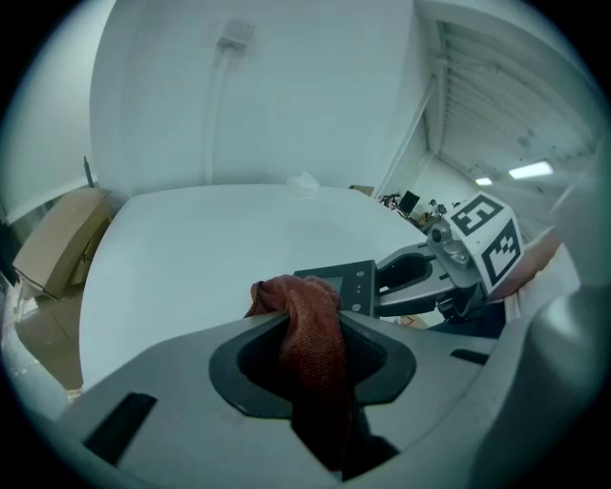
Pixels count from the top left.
From where this photo was taken, how far away is the cloth at pixel x=304, y=301? Roughly is fine. Answer in a sentence. Seen from the camera, the cloth at pixel x=304, y=301 lies at a depth of 10 centimetres.
Where along the depth axis is pixel x=305, y=177, counting from the camera? Roughly is fine. Answer in a sentence. Measured from the camera, pixel x=305, y=177 is 54 centimetres away.
Is it the case that pixel x=358, y=175 lies farther from the camera than pixel x=260, y=342? Yes
what's the real distance pixel x=404, y=230 to pixel x=251, y=179
Roughly is fine. Answer in a sentence. Taking depth into account, pixel x=404, y=230 and pixel x=251, y=179 are 73 centimetres apart.
